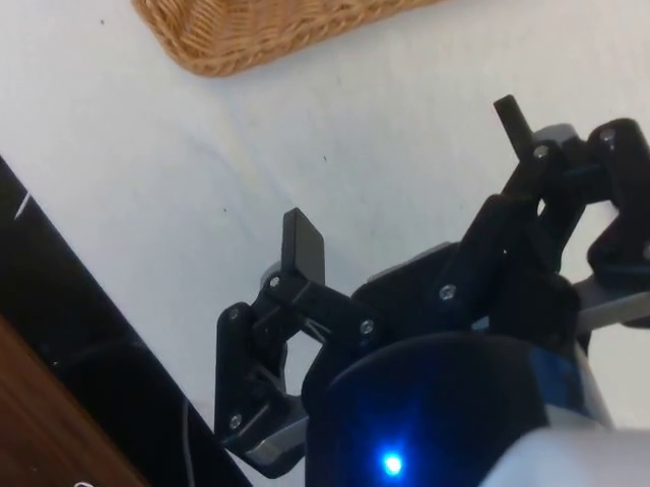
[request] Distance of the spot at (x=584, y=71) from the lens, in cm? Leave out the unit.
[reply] 45.1
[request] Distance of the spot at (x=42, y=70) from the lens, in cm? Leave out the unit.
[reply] 51.5
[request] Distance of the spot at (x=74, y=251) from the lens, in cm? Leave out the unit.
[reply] 63.4
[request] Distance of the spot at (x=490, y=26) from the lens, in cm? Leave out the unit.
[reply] 44.2
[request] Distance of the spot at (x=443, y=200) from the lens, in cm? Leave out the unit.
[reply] 53.1
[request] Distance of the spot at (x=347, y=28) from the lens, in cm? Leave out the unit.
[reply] 39.7
